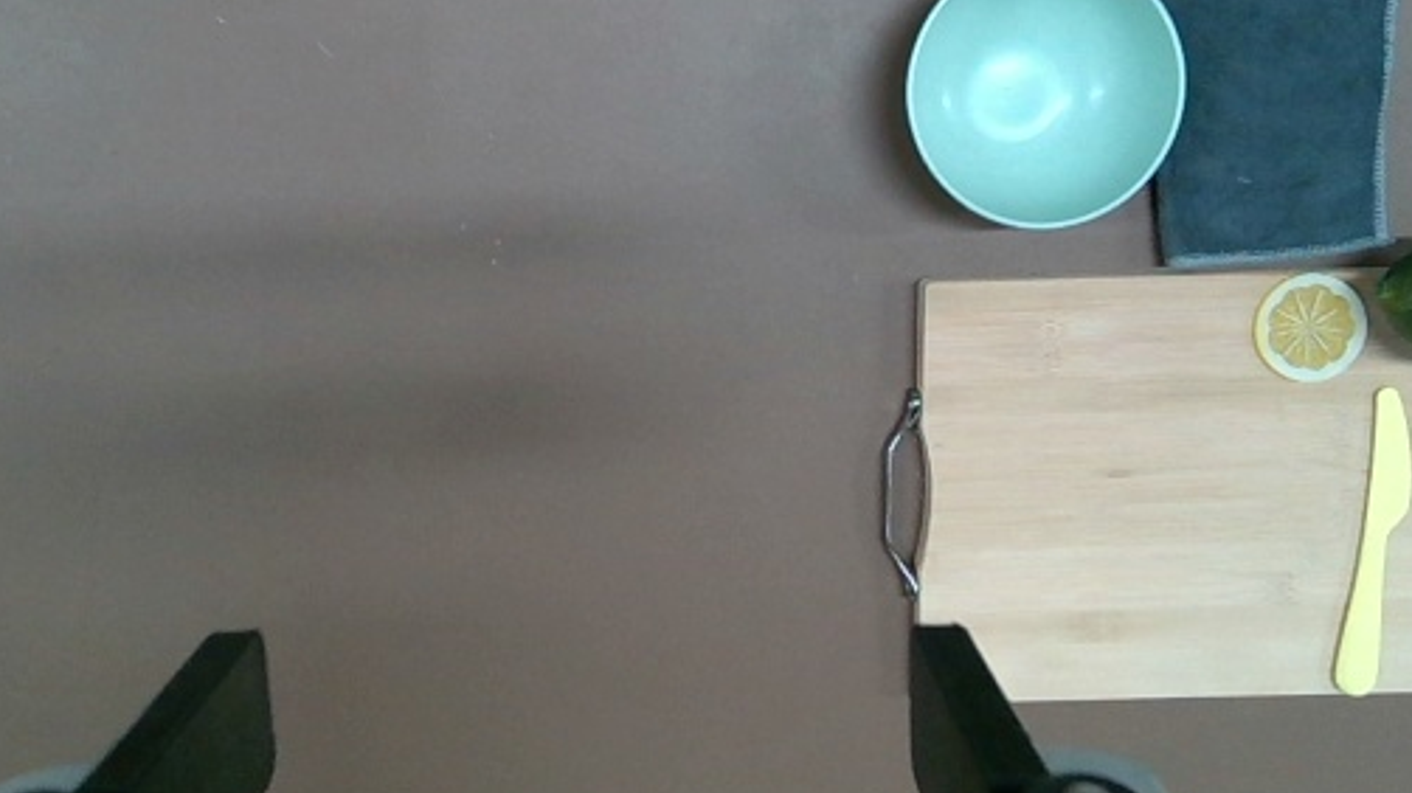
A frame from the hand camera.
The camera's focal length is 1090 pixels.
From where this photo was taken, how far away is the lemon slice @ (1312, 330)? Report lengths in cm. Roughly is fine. 57 cm
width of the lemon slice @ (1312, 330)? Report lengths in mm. 58 mm
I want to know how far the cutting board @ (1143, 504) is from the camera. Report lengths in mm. 585 mm
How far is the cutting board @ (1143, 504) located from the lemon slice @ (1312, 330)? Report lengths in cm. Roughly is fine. 13 cm
